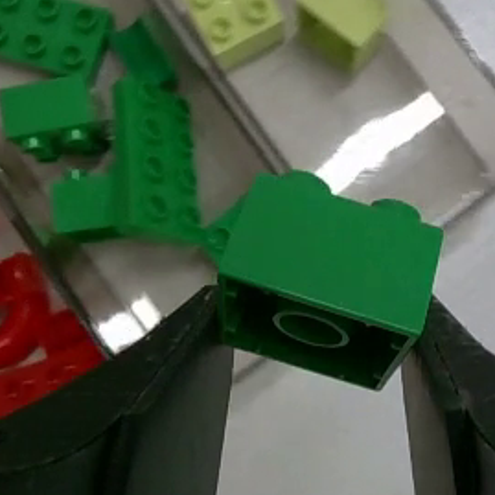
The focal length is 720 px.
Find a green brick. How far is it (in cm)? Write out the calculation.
Pixel: (52, 116)
Edges: (2, 128), (100, 112)
Apparent size = √((100 − 2)² + (128 − 112)²) = 99 px
True size ≈ 3.5 cm
Distance = focal length × true size ÷ apparent size = 720 × 3.5 ÷ 99 = 25.5 cm
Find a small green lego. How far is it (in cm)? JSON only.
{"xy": [236, 15], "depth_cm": 28.5}
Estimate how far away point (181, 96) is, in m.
0.300
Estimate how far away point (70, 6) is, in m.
0.290
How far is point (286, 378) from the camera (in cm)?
29.0
